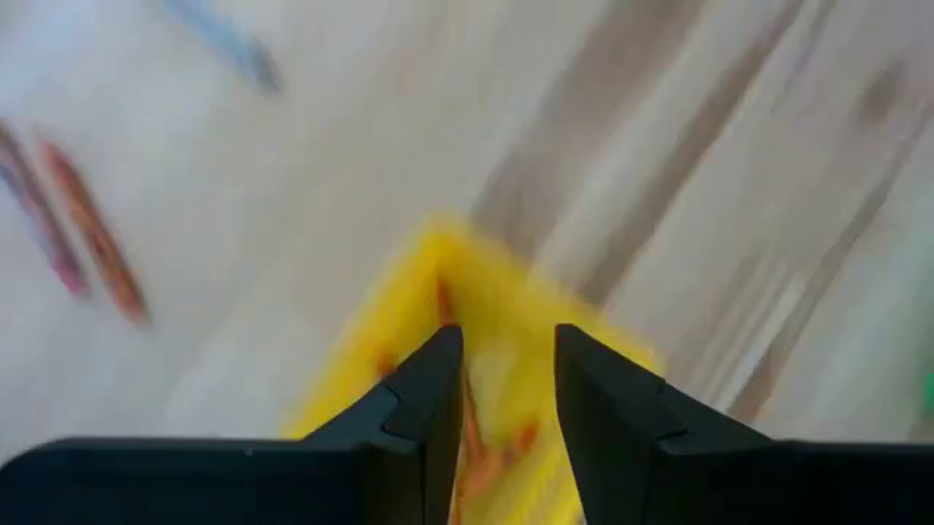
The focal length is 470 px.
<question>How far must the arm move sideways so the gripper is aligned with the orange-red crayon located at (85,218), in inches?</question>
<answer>7.6 left</answer>
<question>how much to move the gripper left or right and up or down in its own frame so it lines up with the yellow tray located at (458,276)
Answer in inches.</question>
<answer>0.6 left, 1.1 down</answer>
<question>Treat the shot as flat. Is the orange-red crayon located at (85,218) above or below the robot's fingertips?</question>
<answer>above</answer>
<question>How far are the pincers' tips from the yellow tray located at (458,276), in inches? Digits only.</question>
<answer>4.9</answer>
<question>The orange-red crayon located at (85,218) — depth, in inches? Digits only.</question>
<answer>8.7</answer>
